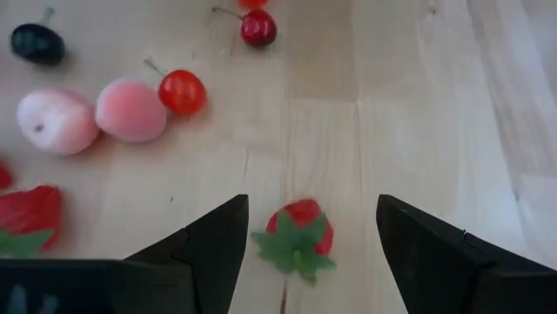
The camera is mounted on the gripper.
**Question:** Tapping the red cherry @ (182, 92) on its right side as the camera sees it: will that move the red cherry @ (182, 92) away from the dark berry?
**Answer:** No

**Question:** Suppose the frame gets spun around a half turn. Would the red cherry @ (182, 92) then be to the right or left of the dark berry?
**Answer:** Left

